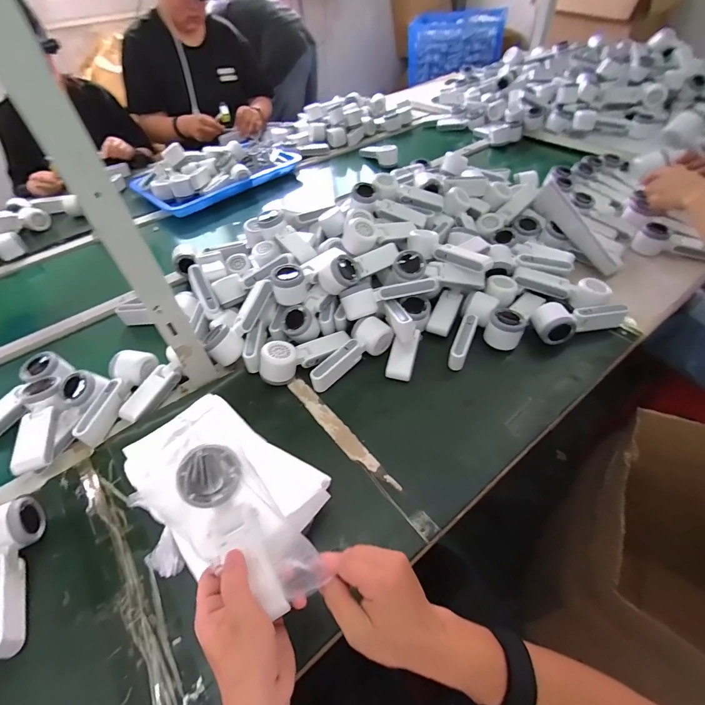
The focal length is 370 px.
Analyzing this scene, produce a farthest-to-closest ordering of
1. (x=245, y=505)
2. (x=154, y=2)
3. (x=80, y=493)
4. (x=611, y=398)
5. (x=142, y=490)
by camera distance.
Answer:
(x=154, y=2)
(x=611, y=398)
(x=80, y=493)
(x=142, y=490)
(x=245, y=505)

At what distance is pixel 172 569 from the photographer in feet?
1.419

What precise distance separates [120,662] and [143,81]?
1892mm

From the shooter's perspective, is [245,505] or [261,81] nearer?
[245,505]

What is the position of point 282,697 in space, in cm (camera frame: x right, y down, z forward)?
(-5.7, 28.1, 30.3)

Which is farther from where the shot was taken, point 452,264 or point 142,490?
point 452,264

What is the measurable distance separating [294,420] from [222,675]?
31.5 cm

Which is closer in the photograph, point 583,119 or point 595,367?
point 595,367

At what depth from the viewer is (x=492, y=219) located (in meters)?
0.821

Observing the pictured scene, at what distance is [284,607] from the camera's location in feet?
1.093

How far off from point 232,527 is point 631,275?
33.21 inches

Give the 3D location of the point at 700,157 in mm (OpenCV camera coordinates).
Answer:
(706, -395, 753)

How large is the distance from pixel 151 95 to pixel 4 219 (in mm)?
907

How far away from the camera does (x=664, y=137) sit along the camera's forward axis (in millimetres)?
754

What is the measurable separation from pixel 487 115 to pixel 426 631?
1.523 meters

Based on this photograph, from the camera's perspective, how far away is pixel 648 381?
0.921m

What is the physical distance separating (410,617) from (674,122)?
3.234ft

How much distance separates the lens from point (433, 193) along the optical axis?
2.697ft

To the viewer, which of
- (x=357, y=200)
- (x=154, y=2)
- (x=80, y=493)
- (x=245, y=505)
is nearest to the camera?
(x=245, y=505)

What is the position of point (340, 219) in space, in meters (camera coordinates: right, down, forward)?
(-0.024, -0.281, 0.783)

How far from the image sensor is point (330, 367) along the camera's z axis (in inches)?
23.69

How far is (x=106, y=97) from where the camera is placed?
1.318 m

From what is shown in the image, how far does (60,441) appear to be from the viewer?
0.572m
